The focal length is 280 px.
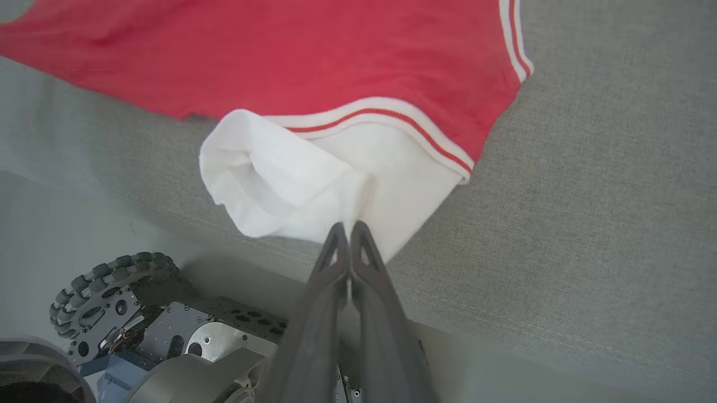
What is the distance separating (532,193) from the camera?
178 millimetres

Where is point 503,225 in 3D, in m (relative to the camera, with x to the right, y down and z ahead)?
(0.096, 0.002, 0.180)

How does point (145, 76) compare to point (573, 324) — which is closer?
point (573, 324)

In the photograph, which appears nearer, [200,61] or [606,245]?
[606,245]

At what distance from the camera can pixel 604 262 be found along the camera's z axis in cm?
17.1

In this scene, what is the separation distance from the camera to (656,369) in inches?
6.39

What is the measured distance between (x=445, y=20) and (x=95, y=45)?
0.938 feet

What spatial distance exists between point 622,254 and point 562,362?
0.080 meters

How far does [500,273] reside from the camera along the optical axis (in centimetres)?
17.9

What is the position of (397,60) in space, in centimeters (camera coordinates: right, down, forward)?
(2.7, -11.2, 18.8)

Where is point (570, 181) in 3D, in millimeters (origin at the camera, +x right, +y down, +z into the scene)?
(137, -27, 175)

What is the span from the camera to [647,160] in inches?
6.63

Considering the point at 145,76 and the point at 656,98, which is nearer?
the point at 656,98

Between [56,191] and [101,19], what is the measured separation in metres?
0.169

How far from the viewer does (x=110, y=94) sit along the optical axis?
0.729 ft

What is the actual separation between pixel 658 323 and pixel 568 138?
0.131m

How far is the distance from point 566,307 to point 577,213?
0.061m

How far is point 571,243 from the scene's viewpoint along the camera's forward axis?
0.174 meters

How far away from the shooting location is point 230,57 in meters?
0.209

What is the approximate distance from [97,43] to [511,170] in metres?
0.346

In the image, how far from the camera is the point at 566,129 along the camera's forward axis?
17.6 cm
